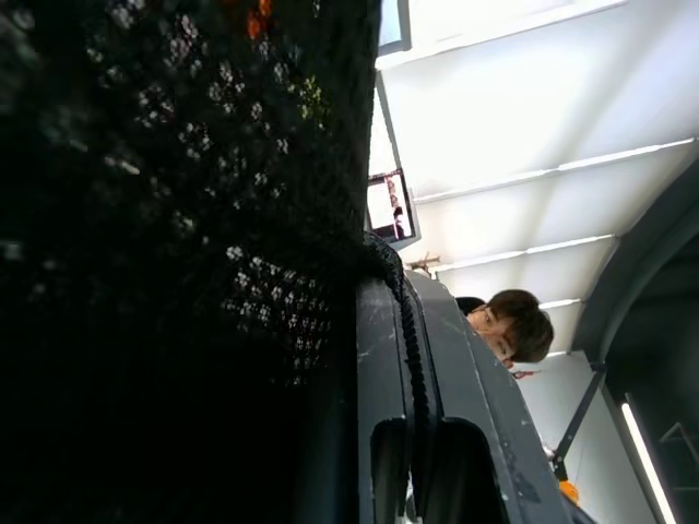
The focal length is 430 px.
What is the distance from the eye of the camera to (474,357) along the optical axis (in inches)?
2.67

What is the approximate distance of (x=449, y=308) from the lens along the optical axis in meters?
0.08

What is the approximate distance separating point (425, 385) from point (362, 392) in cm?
1.0

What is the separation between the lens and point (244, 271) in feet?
0.25

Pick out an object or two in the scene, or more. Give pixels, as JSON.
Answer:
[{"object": "thin cord", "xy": [406, 318]}, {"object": "black cloth", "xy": [185, 251]}]

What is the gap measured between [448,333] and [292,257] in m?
0.03

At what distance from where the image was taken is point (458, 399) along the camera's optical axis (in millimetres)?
61

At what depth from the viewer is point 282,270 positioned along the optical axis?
0.08m

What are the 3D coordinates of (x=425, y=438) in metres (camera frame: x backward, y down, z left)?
(-0.061, 0.025, -0.011)

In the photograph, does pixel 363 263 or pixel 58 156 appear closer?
pixel 58 156

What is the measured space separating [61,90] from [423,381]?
0.206ft

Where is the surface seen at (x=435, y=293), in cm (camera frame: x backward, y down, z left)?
(-8.1, 0.6, -1.6)

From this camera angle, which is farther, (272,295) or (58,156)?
(272,295)

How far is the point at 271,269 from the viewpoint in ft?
0.26

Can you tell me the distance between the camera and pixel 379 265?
0.09 metres

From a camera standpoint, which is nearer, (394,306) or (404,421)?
(404,421)

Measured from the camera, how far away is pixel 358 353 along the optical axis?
0.07 meters
